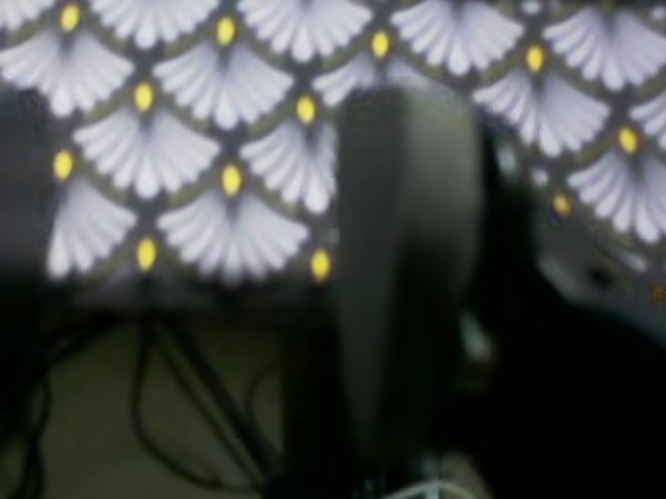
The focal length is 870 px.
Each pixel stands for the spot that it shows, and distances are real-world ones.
Report the point-to-point distance between the point at (410, 10) and the point at (310, 207). Around 6cm, point to point.
Camera-to-point at (662, 78) range? Looks like 23cm.
camera to the point at (291, 234) distance pls Roughly 20cm from the viewpoint.
